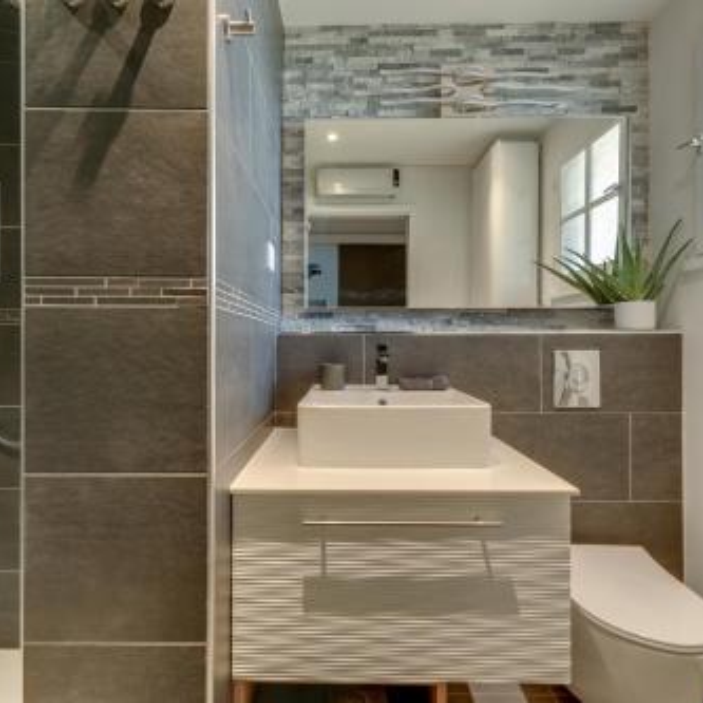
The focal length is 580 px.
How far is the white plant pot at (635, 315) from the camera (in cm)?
216.6
